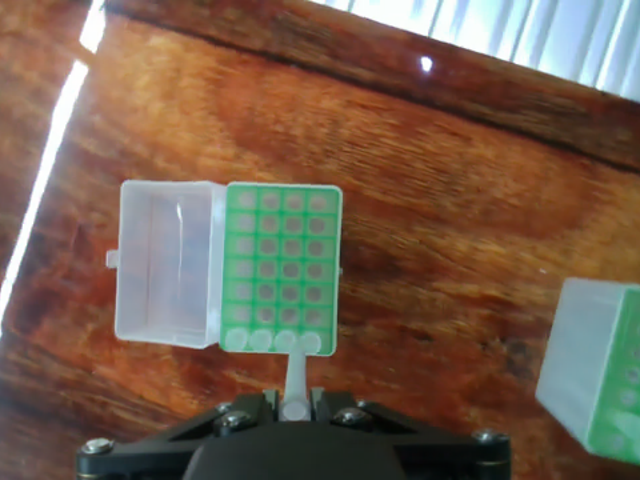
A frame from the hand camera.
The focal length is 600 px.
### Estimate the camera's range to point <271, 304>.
Somewhere near 439 mm.

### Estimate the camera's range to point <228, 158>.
Somewhere near 577 mm.

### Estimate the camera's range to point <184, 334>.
Somewhere near 510 mm.

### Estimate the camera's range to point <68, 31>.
Somewhere near 578 mm.

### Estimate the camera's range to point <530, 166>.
Somewhere near 572 mm.

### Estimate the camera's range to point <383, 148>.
Somewhere near 574 mm.

